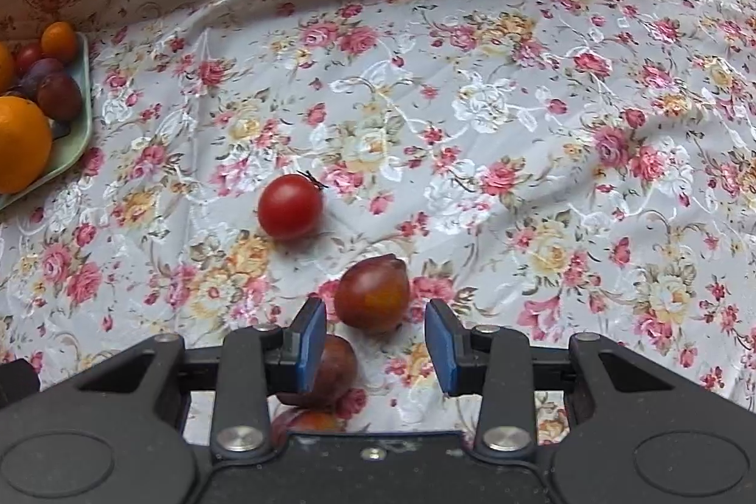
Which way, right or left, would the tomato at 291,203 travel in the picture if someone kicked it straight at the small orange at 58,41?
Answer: left
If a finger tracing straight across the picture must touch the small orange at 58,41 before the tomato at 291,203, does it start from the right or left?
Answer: left
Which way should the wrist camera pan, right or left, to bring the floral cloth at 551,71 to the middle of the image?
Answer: right
